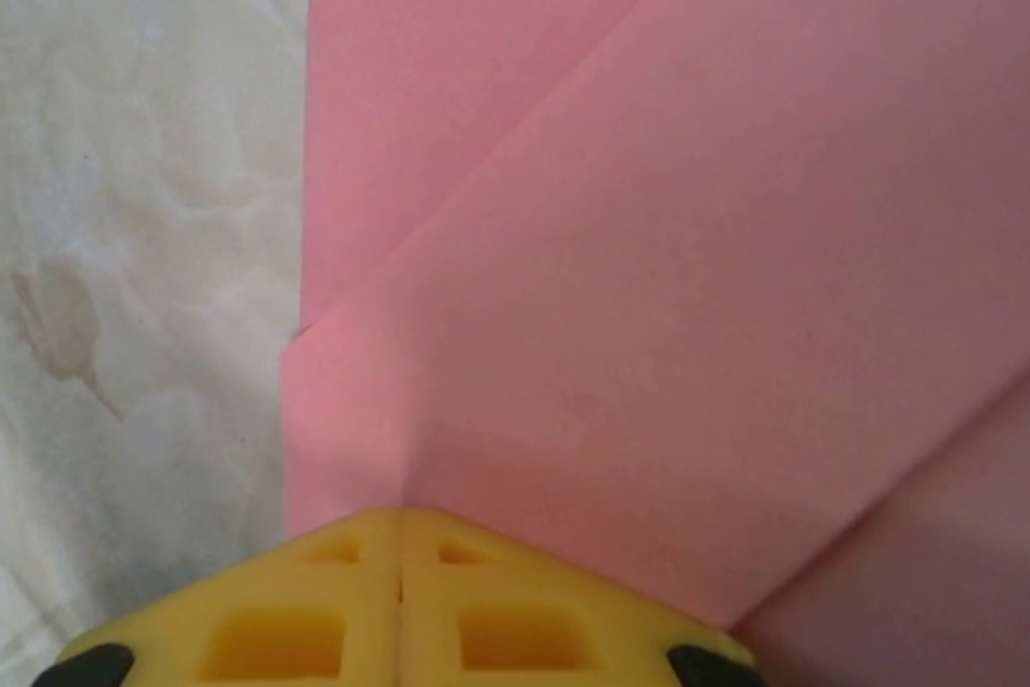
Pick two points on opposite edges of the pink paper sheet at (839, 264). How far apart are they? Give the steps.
Real span ≈ 3.4 cm
Edges: (614, 34), (981, 408)
Span in pixels = √((981 − 614)² + (408 − 34)²) = 524 px
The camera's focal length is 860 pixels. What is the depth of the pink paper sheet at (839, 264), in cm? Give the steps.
Distance from the camera = focal length × real span / span in pixels = 860 × 3.4 / 524 = 5.6 cm
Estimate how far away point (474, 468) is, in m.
0.086
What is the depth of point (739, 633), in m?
0.067
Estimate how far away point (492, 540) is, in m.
0.082
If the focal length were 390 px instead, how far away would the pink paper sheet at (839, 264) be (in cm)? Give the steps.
Distance from the camera = focal length × real span / span in pixels = 390 × 3.4 / 524 = 2.5 cm
